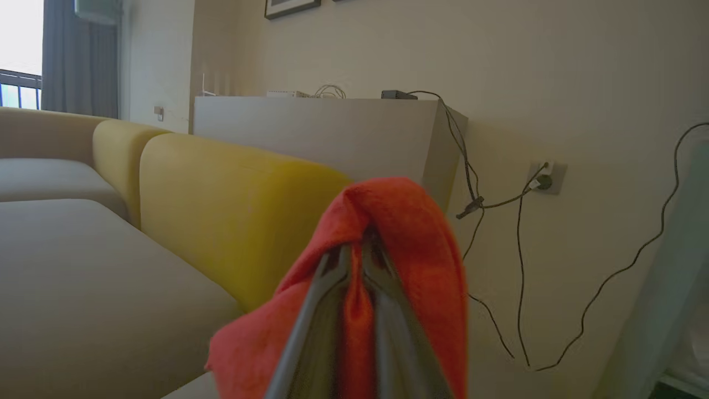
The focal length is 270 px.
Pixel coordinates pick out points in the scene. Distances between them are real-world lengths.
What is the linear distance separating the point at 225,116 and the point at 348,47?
701mm

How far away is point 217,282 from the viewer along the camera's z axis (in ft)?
2.65

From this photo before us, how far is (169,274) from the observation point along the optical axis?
27.27 inches

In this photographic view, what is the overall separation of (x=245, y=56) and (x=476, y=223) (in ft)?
5.49

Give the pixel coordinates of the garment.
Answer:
[410,233]

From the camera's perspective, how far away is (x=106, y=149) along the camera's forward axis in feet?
5.38

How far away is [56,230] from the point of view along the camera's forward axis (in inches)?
31.11

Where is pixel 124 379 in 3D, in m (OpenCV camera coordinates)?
(-0.400, 0.294, 0.447)

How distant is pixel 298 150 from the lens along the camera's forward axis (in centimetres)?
103.8

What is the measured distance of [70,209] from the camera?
0.97m

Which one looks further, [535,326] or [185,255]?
[185,255]

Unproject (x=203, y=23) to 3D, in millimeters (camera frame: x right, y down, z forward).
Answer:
(-883, -1098, 1533)

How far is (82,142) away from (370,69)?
2284mm

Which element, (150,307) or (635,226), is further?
(635,226)

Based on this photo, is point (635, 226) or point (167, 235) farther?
point (167, 235)

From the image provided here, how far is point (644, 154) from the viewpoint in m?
0.65

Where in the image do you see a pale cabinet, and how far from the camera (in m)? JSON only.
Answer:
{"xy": [321, 133], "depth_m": 0.958}

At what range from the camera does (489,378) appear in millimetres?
487

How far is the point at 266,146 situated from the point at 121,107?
2.53 metres
